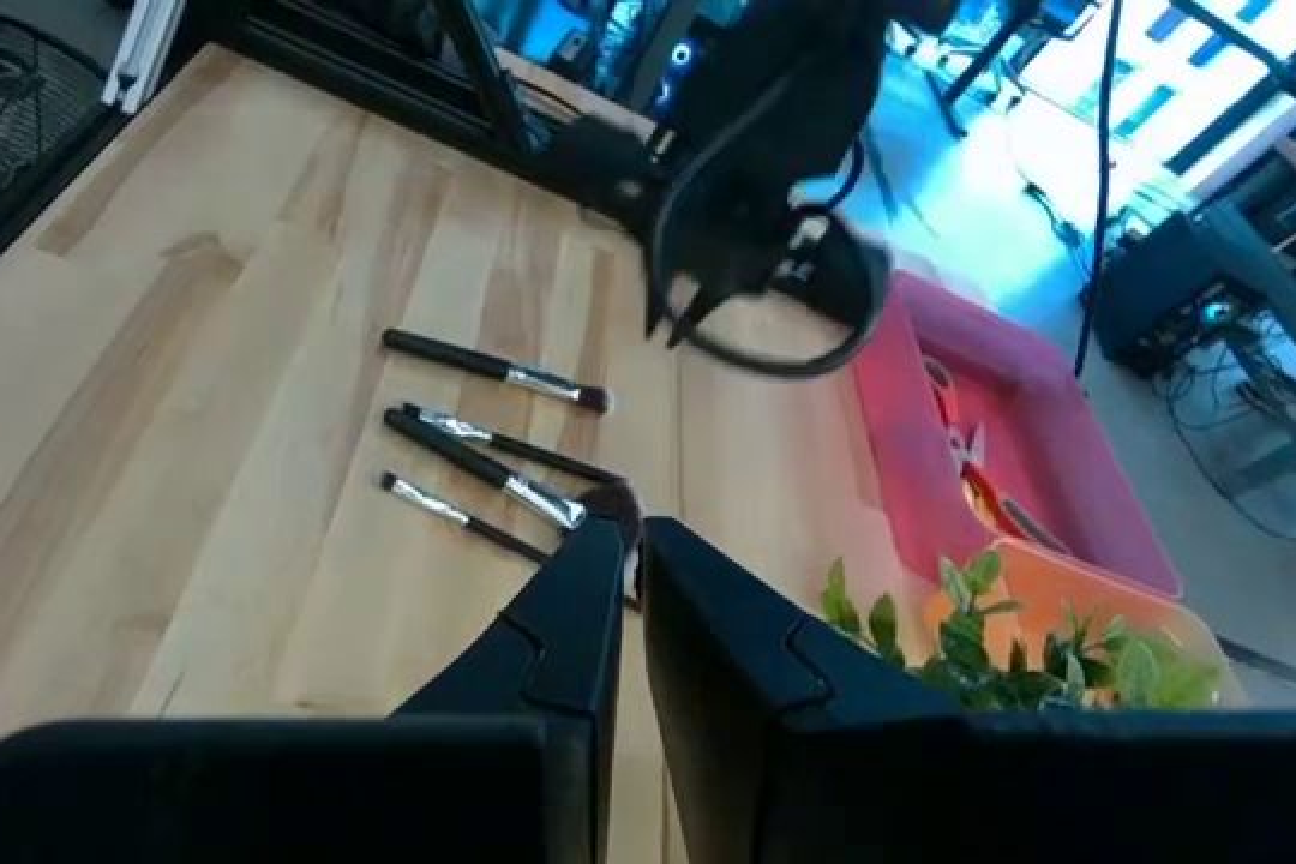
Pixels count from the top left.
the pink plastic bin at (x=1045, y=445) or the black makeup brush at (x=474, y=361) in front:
The black makeup brush.
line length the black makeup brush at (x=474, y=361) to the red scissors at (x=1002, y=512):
42 cm.
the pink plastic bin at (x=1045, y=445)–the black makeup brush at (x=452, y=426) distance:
52 cm.
